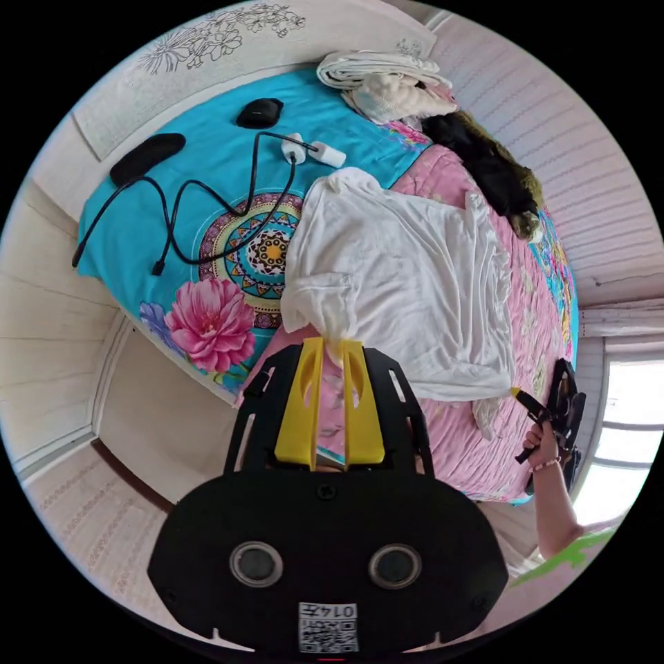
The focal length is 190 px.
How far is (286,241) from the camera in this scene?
214 mm

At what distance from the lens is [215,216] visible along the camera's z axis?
198 millimetres

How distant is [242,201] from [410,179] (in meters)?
0.301

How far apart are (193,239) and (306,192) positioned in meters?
0.165

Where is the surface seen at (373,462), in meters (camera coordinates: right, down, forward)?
(0.014, 0.044, 0.061)

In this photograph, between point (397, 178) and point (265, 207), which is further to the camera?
point (397, 178)

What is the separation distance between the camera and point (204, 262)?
197mm

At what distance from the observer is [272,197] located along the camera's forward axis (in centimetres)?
21.3

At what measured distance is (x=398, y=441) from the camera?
65 mm

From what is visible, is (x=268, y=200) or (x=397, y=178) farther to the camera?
(x=397, y=178)

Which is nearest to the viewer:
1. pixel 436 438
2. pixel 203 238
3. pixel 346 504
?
pixel 346 504

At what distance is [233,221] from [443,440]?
452mm

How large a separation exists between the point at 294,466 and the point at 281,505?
0.063ft

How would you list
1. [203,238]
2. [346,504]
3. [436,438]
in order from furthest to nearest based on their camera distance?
[436,438] > [203,238] > [346,504]

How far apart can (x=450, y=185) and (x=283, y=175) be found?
14.03 inches

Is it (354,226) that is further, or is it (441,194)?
(441,194)

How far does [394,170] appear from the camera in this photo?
272 mm

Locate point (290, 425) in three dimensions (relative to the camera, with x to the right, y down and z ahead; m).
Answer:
(-0.017, 0.034, 0.071)

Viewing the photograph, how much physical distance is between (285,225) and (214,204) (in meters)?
0.112

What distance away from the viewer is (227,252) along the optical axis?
0.657 ft

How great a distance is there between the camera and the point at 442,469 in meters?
0.272

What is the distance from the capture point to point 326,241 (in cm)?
21.8

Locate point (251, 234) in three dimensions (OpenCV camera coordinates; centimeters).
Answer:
(-10.1, -12.7, 20.6)
